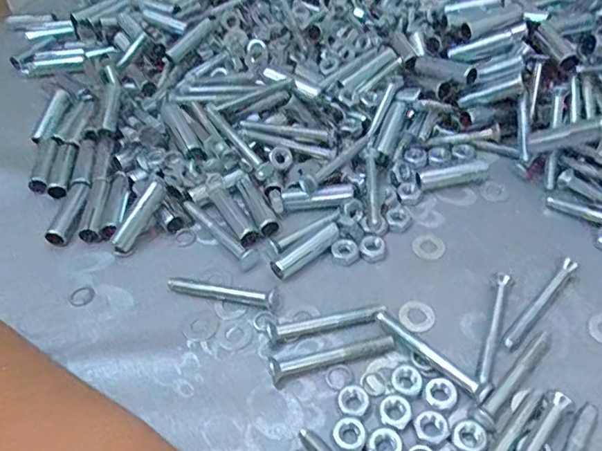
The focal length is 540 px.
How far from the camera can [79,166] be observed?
328mm

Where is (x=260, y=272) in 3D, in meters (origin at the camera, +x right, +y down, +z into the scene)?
(-0.020, 0.023, 0.271)

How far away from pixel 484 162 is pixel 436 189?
37 mm

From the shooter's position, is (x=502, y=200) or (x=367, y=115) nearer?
(x=502, y=200)

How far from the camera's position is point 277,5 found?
0.387 meters

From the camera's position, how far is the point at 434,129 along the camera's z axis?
326 mm

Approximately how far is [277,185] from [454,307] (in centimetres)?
11.5

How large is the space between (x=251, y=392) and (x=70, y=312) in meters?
0.101

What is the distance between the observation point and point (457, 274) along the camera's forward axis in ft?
0.871

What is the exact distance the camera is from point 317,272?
0.267 m

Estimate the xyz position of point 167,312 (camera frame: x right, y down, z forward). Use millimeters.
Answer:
(-64, 41, 258)

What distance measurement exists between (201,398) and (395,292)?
10.1 centimetres

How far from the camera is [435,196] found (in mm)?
302

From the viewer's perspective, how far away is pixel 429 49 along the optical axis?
0.342 m

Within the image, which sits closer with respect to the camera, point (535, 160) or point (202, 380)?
point (202, 380)

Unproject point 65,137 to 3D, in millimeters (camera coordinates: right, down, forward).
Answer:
(-151, -57, 347)

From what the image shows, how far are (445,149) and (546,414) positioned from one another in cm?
16.6

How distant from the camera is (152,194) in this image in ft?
0.947

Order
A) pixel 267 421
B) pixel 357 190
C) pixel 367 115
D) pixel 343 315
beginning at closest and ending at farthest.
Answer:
pixel 267 421 < pixel 343 315 < pixel 357 190 < pixel 367 115

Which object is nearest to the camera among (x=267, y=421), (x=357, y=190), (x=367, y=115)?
(x=267, y=421)

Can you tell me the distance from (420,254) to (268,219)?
3.16 inches

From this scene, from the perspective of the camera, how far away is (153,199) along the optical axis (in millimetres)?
289

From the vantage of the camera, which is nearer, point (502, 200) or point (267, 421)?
point (267, 421)
